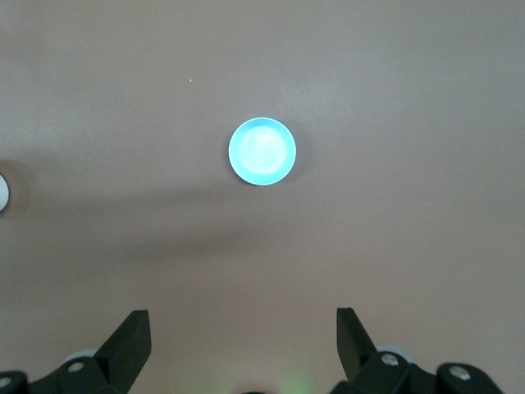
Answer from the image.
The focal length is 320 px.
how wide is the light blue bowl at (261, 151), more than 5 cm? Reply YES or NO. YES.
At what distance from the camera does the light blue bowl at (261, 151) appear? Maybe 59.5 cm.
